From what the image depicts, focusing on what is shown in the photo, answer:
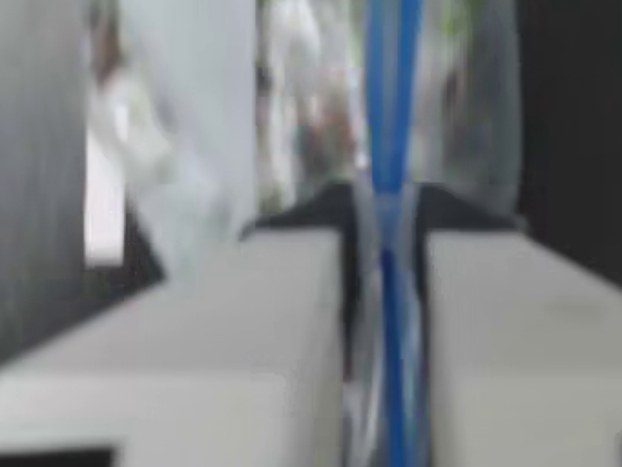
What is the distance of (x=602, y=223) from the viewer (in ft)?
0.990

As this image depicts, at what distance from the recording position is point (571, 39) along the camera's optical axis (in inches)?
11.33

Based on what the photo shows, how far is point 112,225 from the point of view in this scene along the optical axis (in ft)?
0.937

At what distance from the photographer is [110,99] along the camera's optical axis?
0.899 ft

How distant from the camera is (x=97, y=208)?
28.4 cm

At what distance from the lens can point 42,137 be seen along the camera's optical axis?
0.279 m

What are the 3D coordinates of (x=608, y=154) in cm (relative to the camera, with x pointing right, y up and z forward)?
(7.7, 2.0, 29.7)

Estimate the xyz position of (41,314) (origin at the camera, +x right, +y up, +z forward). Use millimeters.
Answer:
(-66, -20, 291)

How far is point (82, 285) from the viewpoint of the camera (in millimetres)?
290

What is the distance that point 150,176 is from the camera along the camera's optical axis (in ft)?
0.905

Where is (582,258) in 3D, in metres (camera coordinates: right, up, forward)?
(0.071, -0.007, 0.304)

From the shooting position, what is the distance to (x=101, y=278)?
0.290 meters
